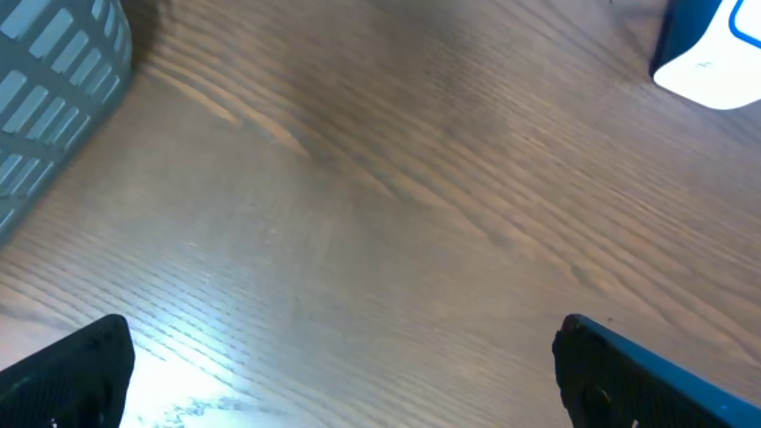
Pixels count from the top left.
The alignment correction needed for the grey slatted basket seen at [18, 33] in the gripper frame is 0.127 m left and 0.051 m up.
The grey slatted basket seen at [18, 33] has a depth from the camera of 0.173 m.
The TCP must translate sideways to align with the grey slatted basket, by 0.127 m left.
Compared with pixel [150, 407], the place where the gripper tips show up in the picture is higher.
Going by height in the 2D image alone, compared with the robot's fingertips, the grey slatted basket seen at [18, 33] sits higher.
